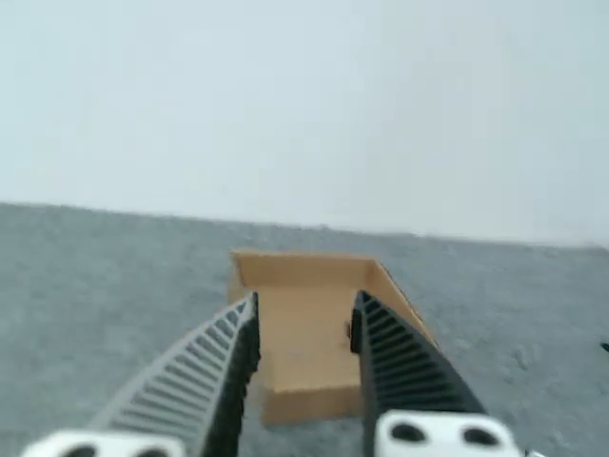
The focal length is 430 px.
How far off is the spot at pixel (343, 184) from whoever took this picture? 558 millimetres
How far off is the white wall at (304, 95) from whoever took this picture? 476 millimetres
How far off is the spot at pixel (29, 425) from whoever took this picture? 244 millimetres
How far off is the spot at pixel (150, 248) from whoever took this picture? 399 millimetres
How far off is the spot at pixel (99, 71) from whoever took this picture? 405 millimetres
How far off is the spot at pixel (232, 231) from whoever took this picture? 455 millimetres
